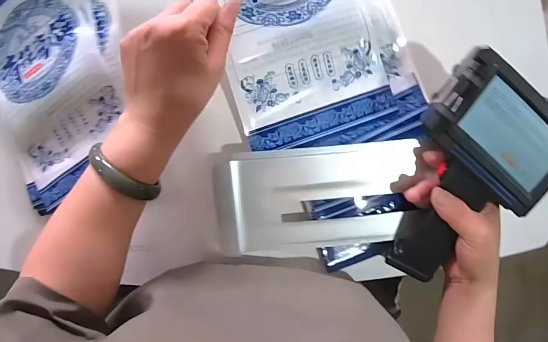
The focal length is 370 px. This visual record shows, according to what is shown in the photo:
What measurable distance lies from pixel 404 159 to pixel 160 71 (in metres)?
0.277

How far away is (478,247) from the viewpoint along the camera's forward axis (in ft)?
0.933

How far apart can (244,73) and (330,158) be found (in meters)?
0.130

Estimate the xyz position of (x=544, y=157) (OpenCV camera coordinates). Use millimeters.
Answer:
(235, -4, 254)

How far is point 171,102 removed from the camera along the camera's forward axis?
0.265 meters

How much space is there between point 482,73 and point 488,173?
8.7cm

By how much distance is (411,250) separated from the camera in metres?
0.338

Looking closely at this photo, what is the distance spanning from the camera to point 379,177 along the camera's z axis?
0.384m

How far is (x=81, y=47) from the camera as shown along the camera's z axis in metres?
0.331

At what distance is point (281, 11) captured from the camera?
31.3 cm

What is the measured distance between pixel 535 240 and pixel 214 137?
42.1 cm

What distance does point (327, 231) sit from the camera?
1.154ft

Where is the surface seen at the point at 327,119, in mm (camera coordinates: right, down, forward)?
(51, -49, 342)

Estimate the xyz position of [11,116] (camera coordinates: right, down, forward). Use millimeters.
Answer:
(-295, -52, 330)

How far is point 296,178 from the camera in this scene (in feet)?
1.224

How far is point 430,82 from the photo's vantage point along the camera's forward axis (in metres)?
0.363
